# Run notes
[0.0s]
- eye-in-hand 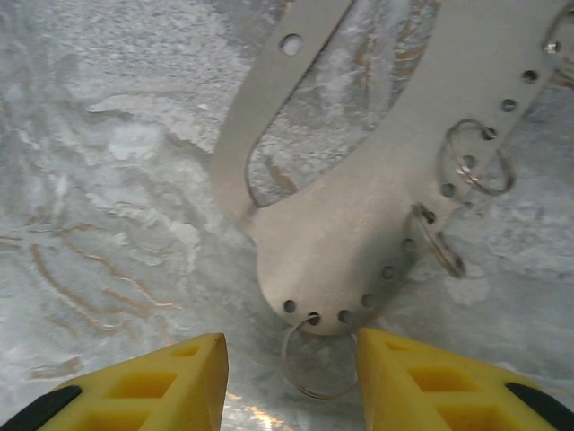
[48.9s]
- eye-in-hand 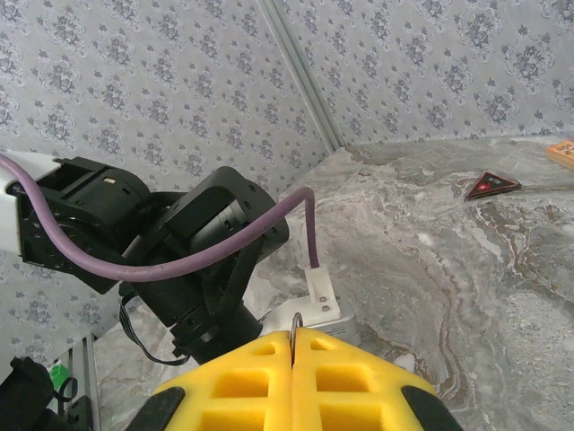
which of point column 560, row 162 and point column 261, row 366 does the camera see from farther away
Looks like point column 560, row 162.
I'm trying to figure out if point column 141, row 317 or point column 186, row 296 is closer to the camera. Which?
Point column 186, row 296.
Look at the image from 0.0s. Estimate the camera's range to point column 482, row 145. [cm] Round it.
10 cm or so.
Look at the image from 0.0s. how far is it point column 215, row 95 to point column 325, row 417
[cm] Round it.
It's about 11 cm.
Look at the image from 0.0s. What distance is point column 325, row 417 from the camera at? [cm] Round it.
About 11 cm.
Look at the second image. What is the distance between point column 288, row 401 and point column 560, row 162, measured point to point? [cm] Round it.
Looks like 52 cm.
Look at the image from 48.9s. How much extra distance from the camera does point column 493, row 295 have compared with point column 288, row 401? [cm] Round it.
The gap is 27 cm.
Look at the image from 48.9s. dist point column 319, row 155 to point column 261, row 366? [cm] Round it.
Approximately 90 cm.
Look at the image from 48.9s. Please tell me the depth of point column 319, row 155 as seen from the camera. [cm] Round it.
Around 95 cm.
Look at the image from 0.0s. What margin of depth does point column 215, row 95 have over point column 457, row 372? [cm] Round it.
6 cm behind.
